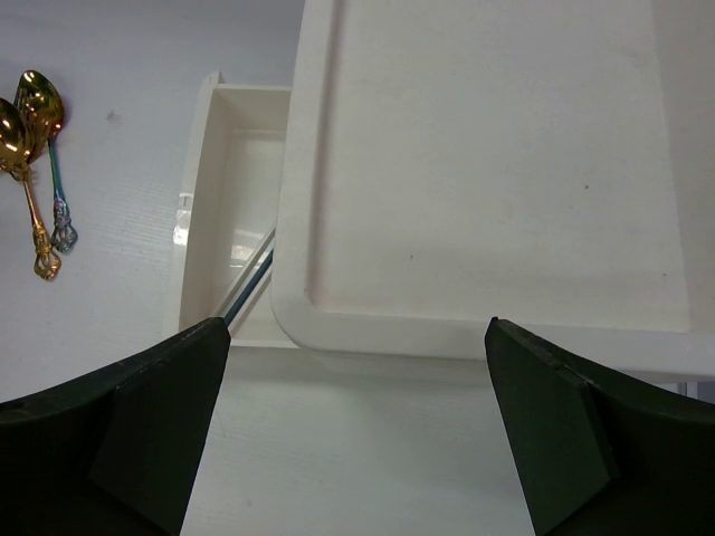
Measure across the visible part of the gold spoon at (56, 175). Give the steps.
Actual size ≈ 19.1 cm
Edges: (30, 71), (74, 244)
Size in pixels = √((74 - 30)² + (244 - 71)²) = 179 px
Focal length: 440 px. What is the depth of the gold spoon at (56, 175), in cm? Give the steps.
Distance from the camera = focal length × actual size / size in pixels = 440 × 19.1 / 179 = 46.9 cm
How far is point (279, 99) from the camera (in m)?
0.413
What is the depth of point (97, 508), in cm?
7.8
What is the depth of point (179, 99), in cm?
48.4
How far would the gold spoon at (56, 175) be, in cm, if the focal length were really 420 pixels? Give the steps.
Distance from the camera = focal length × actual size / size in pixels = 420 × 19.1 / 179 = 44.8 cm
